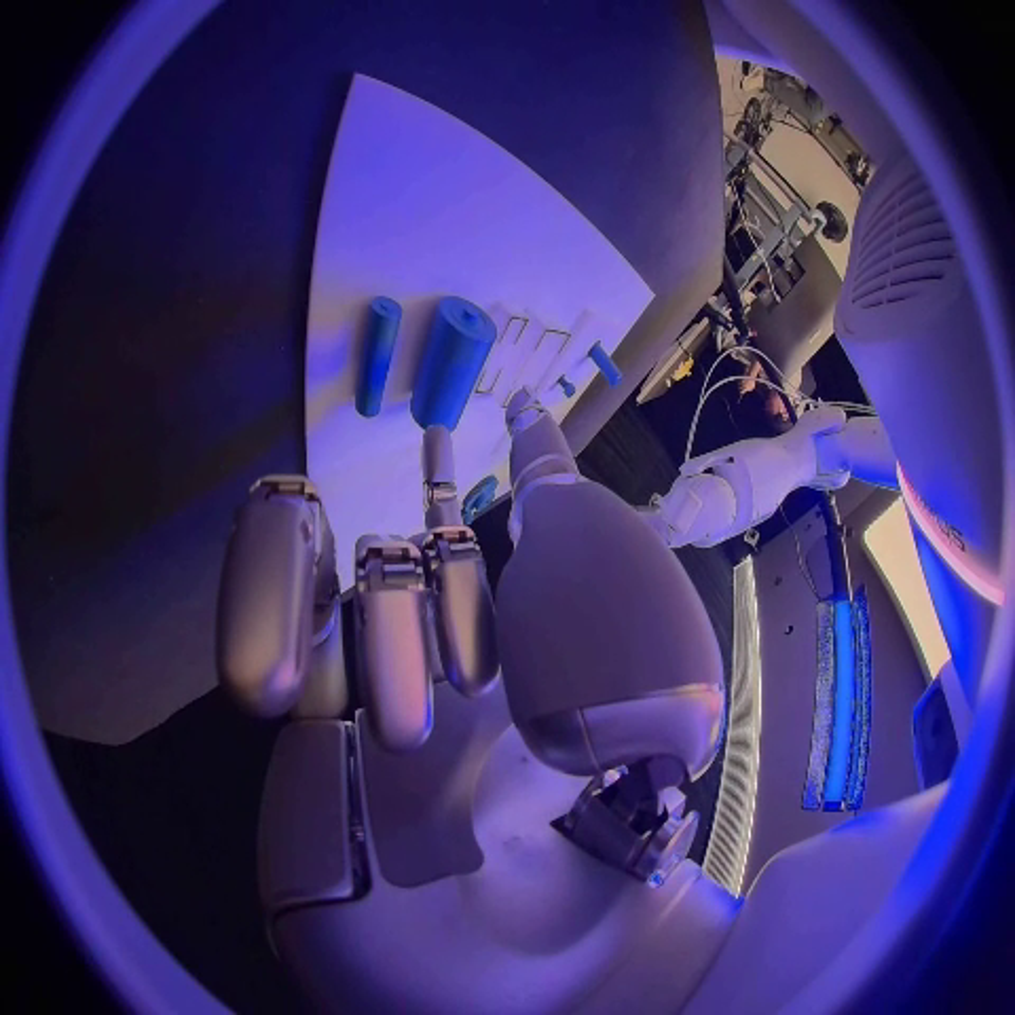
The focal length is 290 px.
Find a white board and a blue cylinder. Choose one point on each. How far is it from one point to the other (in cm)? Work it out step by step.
White board: pixel (417, 210), depth ≈ 8.7 cm
Blue cylinder: pixel (459, 339), depth ≈ 12.2 cm
Difference across the image ≈ 3.5 cm
Depth difference = 12.2 - 8.7 = 3.5 cm
Total distance = √(difference across the image² + depth difference²) = √(3.5² + 3.5²) = 4.9 cm
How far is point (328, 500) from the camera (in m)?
0.18
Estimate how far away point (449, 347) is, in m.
0.13
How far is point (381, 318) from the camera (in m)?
0.10
